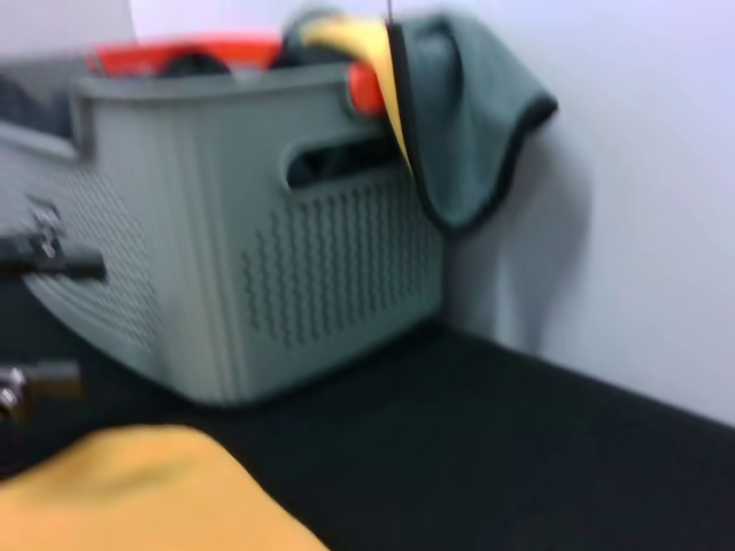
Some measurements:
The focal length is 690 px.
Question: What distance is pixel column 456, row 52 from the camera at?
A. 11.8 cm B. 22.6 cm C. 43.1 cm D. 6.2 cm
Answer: C

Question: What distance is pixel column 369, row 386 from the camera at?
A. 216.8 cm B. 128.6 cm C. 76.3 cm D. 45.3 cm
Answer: D

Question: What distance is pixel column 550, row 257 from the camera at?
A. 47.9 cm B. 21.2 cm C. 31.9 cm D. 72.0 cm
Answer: A

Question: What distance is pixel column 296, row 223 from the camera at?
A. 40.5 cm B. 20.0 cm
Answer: A

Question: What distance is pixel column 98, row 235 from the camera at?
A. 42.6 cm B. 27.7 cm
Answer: A

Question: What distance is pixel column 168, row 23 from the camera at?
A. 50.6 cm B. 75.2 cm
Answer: B

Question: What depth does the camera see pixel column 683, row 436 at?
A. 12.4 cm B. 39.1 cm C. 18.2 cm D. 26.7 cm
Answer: B

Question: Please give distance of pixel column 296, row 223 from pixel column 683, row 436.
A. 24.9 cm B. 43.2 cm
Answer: A

